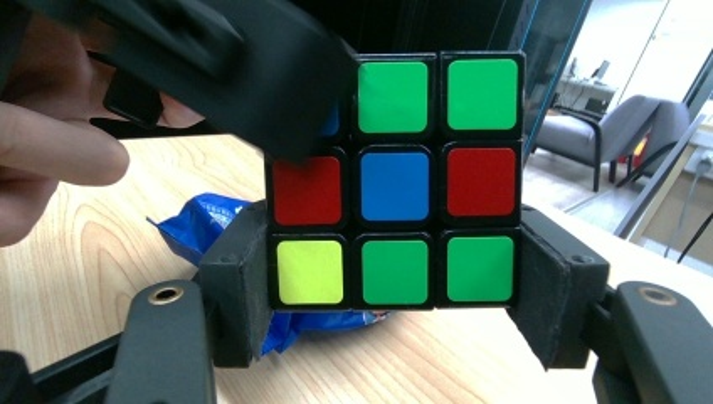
The multicoloured plastic puzzle cube or the blue plastic wipes packet: which one is farther away from the camera? Answer in JSON.
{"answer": "blue plastic wipes packet"}

the multicoloured plastic puzzle cube, width
I need it in centimeters. Answer in JSON.
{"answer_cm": 5.7}

